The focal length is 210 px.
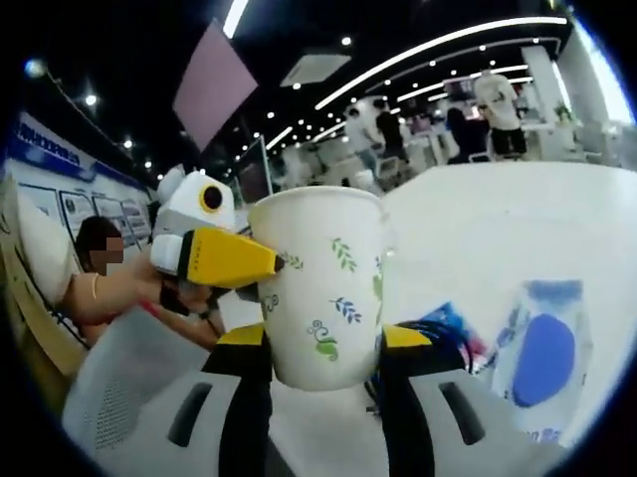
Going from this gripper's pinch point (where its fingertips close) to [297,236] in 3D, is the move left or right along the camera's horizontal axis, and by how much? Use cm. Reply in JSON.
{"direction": "left", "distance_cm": 2.1}

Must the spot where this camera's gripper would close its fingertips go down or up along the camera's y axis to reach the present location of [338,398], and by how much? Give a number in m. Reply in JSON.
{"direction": "down", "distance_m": 0.124}

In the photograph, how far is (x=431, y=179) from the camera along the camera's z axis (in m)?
0.82

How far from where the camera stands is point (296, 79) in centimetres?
271.5

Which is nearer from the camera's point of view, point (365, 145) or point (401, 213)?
point (401, 213)

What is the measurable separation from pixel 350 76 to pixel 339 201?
15.503ft

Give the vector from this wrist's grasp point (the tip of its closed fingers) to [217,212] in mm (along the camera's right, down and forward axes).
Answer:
(-109, -76, 50)

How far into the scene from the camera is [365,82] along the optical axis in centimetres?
377.3

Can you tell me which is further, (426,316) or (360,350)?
(426,316)

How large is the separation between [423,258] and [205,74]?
0.90 meters

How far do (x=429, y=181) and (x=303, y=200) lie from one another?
2.903 feet

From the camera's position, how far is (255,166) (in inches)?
27.67

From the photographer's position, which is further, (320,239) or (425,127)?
(425,127)

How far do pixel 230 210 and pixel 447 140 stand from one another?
4.38 metres

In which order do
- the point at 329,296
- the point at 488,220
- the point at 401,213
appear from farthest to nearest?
1. the point at 401,213
2. the point at 488,220
3. the point at 329,296

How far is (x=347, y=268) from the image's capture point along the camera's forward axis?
0.262ft

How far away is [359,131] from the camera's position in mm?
3396

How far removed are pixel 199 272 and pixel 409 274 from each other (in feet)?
1.08

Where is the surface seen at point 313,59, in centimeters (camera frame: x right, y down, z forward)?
(-14.3, -251.7, 223.9)

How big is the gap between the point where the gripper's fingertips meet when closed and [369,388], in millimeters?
112

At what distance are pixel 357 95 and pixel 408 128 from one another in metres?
1.78

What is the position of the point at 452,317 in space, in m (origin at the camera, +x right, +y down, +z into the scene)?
(0.141, 0.091, 0.186)

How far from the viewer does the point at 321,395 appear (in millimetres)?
189

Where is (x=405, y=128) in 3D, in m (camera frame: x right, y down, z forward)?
(1.365, -1.757, 2.986)

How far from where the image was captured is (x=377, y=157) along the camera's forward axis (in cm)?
324.1

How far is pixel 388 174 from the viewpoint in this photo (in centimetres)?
288.4

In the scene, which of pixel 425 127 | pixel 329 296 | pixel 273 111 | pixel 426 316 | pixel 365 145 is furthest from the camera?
pixel 273 111
